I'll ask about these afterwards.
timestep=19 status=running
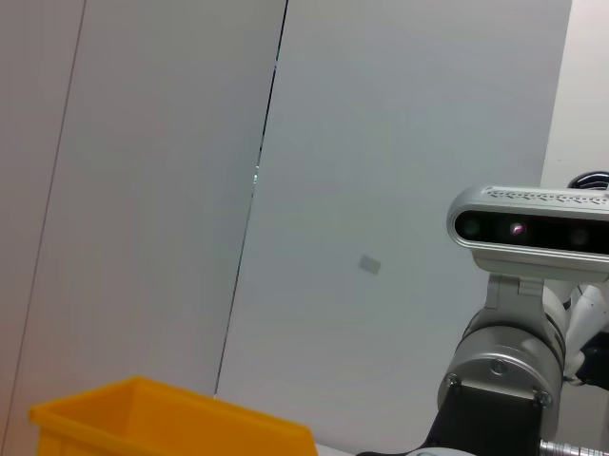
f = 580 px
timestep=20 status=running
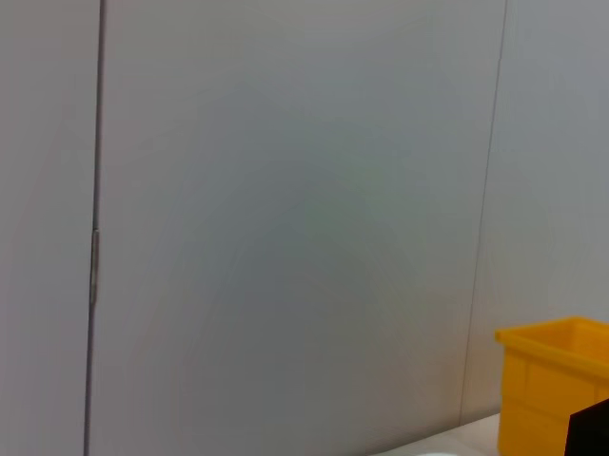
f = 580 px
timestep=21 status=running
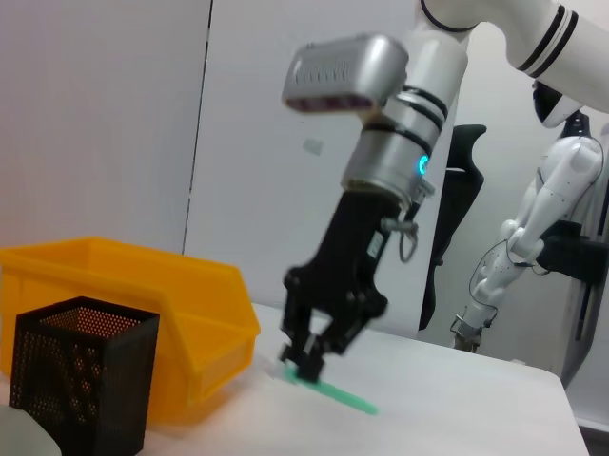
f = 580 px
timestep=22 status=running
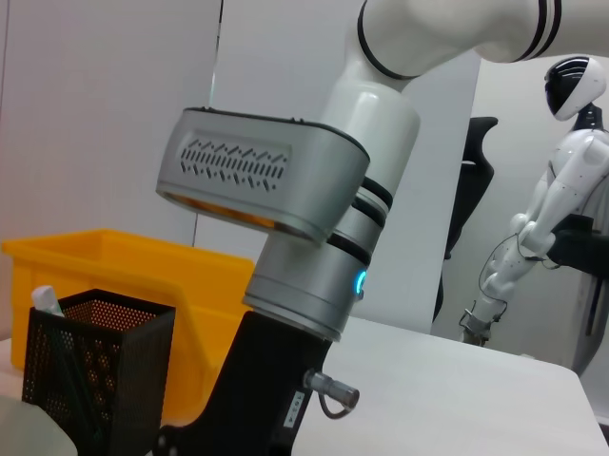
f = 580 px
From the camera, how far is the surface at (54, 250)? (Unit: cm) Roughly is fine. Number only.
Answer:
56
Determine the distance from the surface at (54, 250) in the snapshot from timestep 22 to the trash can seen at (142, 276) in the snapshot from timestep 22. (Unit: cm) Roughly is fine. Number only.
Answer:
15
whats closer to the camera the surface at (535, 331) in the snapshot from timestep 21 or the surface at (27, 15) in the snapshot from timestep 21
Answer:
surface at (27, 15) in the snapshot from timestep 21
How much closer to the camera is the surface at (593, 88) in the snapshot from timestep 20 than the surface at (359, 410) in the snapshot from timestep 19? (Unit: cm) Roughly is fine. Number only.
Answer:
14
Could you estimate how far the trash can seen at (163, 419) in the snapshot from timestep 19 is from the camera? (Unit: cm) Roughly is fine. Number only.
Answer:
55
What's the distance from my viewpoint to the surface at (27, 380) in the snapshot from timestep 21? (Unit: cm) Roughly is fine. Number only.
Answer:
39
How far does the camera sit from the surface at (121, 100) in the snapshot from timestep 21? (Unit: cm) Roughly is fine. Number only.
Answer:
75
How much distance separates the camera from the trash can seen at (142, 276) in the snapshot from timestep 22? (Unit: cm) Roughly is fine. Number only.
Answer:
47
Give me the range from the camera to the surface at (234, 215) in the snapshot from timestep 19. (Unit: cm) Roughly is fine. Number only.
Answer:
83
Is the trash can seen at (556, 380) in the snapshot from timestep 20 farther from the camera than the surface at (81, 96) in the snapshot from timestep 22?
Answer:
No.
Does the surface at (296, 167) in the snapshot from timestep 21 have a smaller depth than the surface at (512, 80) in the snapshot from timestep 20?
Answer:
No.
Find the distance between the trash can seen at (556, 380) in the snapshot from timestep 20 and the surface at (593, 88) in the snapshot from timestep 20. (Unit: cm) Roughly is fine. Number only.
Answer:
37
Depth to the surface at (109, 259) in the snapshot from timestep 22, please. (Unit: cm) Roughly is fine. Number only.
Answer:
63
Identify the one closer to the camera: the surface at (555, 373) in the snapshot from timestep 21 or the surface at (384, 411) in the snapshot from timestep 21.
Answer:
surface at (384, 411) in the snapshot from timestep 21
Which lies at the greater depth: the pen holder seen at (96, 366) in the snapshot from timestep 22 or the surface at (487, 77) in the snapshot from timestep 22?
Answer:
surface at (487, 77) in the snapshot from timestep 22
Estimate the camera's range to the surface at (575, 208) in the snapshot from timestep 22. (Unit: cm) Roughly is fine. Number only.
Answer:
184
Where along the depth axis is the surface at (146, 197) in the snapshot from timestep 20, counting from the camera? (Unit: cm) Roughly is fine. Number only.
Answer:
38
